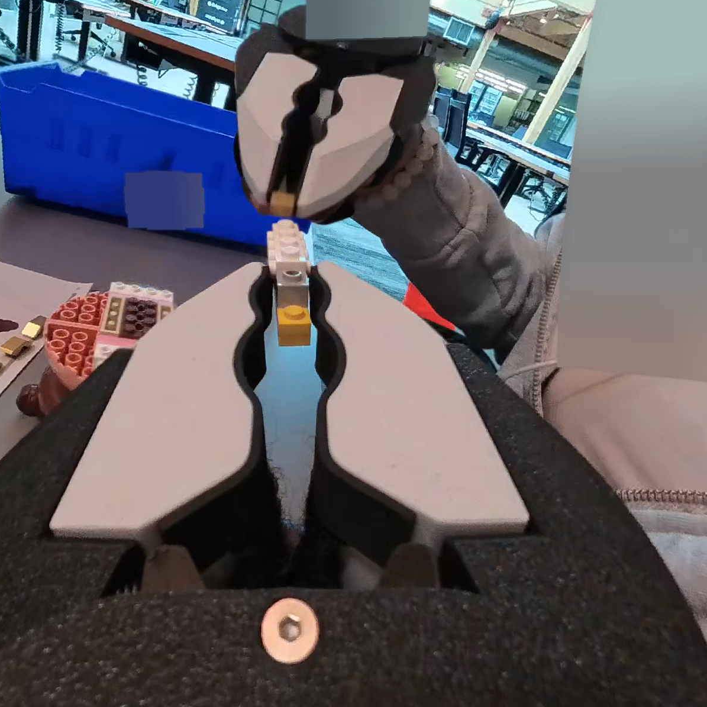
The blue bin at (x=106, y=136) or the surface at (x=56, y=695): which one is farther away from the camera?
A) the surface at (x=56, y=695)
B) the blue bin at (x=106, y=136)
B)
